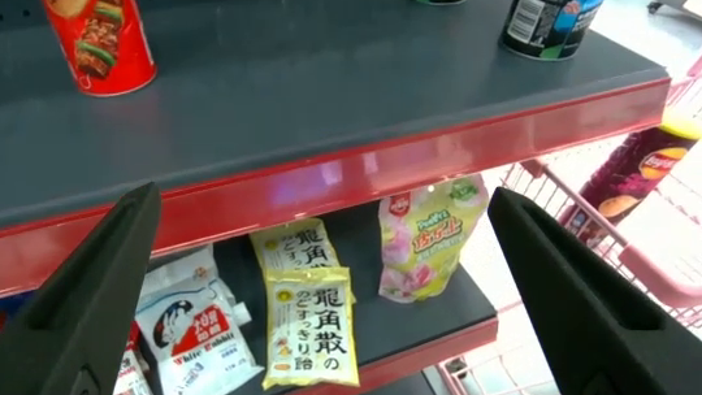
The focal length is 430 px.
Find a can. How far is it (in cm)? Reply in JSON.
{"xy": [90, 3], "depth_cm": 28.9}
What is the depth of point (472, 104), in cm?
31.8
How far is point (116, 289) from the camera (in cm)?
9.8
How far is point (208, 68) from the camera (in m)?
0.372
